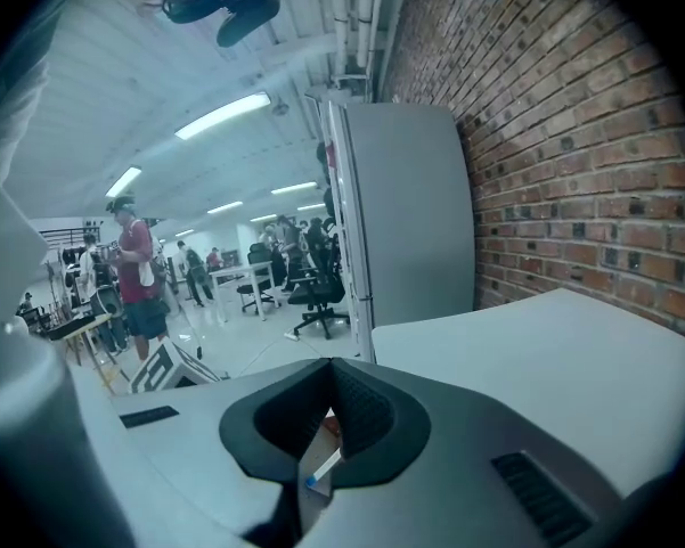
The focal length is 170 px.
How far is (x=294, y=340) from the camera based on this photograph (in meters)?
1.65

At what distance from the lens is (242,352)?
4.823ft

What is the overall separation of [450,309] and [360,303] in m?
0.41

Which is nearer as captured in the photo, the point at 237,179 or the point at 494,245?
the point at 494,245

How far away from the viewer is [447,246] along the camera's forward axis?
646 millimetres

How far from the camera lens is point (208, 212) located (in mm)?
2982

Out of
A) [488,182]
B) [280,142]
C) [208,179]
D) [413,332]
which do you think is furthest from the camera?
[208,179]

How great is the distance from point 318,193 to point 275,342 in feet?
9.23

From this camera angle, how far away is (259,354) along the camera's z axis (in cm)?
143.6

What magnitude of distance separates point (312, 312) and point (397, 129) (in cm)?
186.3

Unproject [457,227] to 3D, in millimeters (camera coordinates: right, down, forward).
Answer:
(480, -193, 630)

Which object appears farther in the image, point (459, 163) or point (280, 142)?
point (280, 142)

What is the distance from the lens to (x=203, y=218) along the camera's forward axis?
3.00 m

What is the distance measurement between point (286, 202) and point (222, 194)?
140.1 centimetres

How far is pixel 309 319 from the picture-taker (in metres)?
1.83

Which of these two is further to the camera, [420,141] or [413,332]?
[420,141]

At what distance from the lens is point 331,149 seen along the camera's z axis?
2.462 feet

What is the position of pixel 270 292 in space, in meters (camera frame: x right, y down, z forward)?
(-1.177, 0.302, 2.688)

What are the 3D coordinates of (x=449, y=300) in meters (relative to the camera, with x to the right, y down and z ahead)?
(0.471, 0.116, 0.687)

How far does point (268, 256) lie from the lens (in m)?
2.71

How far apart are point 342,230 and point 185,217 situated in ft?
12.80

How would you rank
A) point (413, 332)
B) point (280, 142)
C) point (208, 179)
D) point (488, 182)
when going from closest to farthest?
1. point (413, 332)
2. point (488, 182)
3. point (280, 142)
4. point (208, 179)

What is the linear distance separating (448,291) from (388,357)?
570 mm
